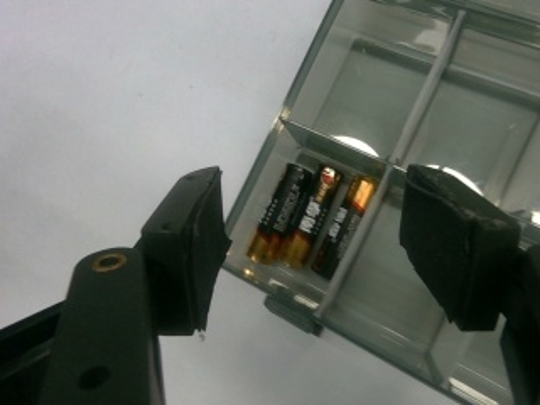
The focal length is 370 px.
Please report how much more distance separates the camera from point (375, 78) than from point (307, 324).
1.4in
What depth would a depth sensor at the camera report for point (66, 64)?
9.6in
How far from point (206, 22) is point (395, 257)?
6.7in
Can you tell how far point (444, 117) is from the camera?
6.7in
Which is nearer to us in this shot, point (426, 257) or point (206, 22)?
point (426, 257)
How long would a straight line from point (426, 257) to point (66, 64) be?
10.0in
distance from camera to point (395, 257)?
6.6in
